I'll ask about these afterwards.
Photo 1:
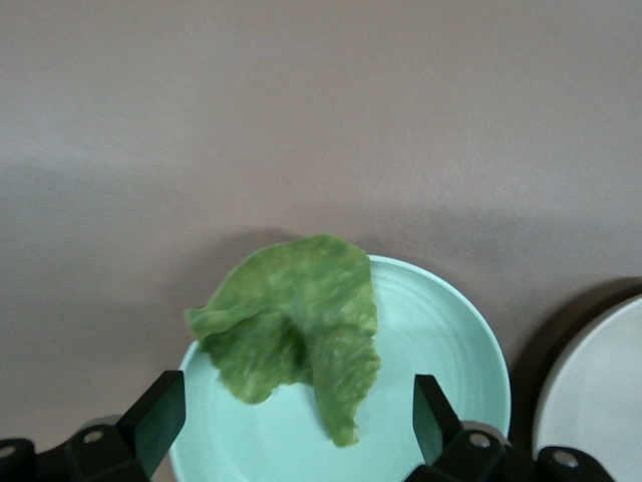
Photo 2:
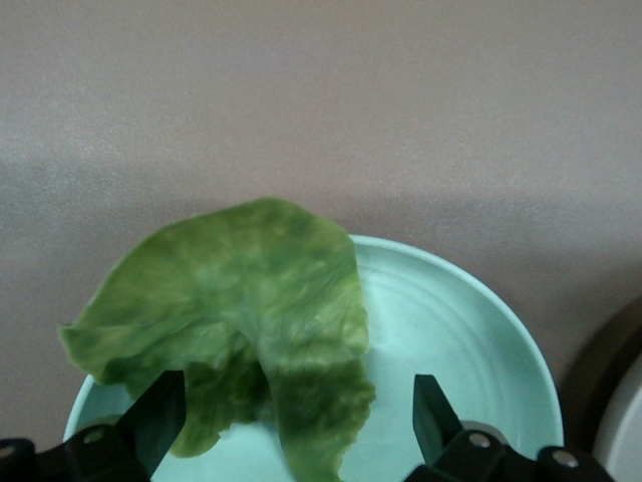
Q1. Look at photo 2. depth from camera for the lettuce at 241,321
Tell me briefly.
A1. The lettuce at 241,321 sits about 14.6 centimeters away.

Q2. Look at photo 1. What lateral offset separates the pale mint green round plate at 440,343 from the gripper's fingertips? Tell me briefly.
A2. 8.3 centimeters to the right.

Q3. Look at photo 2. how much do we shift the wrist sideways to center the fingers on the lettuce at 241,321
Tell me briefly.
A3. Around 2.1 centimeters to the left.

